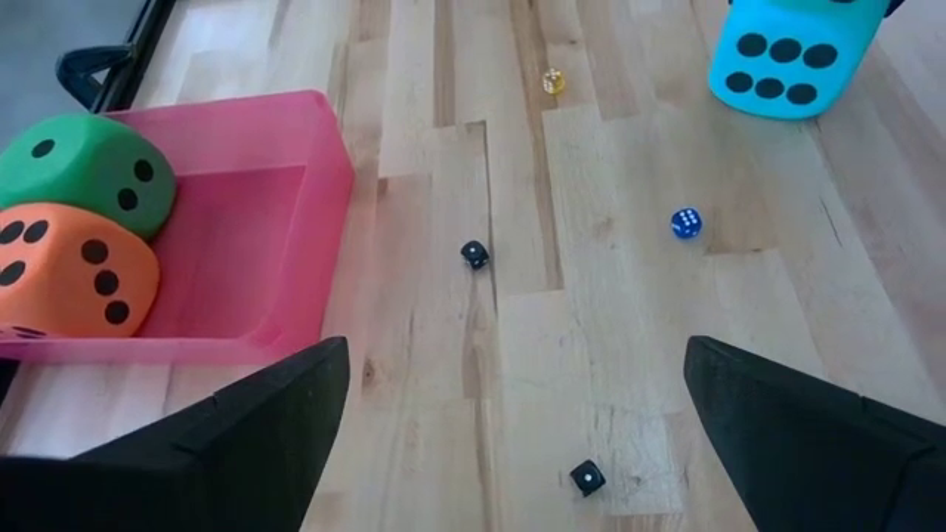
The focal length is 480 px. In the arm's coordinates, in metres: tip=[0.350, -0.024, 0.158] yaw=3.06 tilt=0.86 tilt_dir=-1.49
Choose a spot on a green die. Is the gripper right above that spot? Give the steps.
Green die: at (80, 163)
Spot straight below the gripper: (554, 456)
Gap right in the picture: about -0.305 m
Gap up in the picture: about 0.185 m
Picture right, in the arm's axes = (cos(yaw), sin(yaw)) = (cos(3.06), sin(3.06)) = (-0.997, 0.082)
Picture up, in the arm's axes = (-sin(yaw), cos(yaw)) = (-0.082, -0.997)
Move = gap right * picture right + gap up * picture up = -0.305 * (-0.997, 0.082) + 0.185 * (-0.082, -0.997) = (0.289, -0.209) m
Goal = tip + move = (0.350, -0.024) + (0.289, -0.209) = (0.639, -0.233) m
Length of the move = sqrt(0.289^2 + (-0.209)^2) = 0.357 m
Lined up (within 0.02 m)? 0.357 >= 0.02, so no
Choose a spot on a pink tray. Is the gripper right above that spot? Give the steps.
Pink tray: at (247, 243)
Spot straight below the gripper: (554, 456)
Gap right in the picture: about -0.221 m
Gap up in the picture: about 0.158 m
Picture right, in the arm's axes = (cos(yaw), sin(yaw)) = (cos(3.06), sin(3.06)) = (-0.997, 0.082)
Picture up, in the arm's axes = (-sin(yaw), cos(yaw)) = (-0.082, -0.997)
Move = gap right * picture right + gap up * picture up = -0.221 * (-0.997, 0.082) + 0.158 * (-0.082, -0.997) = (0.207, -0.176) m
Goal = tip + move = (0.350, -0.024) + (0.207, -0.176) = (0.557, -0.200) m
Length of the move = sqrt(0.207^2 + (-0.176)^2) = 0.272 m
Lined up (within 0.02 m)? 0.272 >= 0.02, so no
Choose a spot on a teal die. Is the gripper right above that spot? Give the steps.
Teal die: at (793, 42)
Spot straight below the gripper: (554, 456)
Gap right in the picture: about 0.162 m
Gap up in the picture: about 0.224 m
Picture right, in the arm's axes = (cos(yaw), sin(yaw)) = (cos(3.06), sin(3.06)) = (-0.997, 0.082)
Picture up, in the arm's axes = (-sin(yaw), cos(yaw)) = (-0.082, -0.997)
Move = gap right * picture right + gap up * picture up = 0.162 * (-0.997, 0.082) + 0.224 * (-0.082, -0.997) = (-0.180, -0.210) m
Goal = tip + move = (0.350, -0.024) + (-0.180, -0.210) = (0.170, -0.234) m
Length of the move = sqrt((-0.180)^2 + (-0.210)^2) = 0.277 m
Lined up (within 0.02 m)? 0.277 >= 0.02, so no
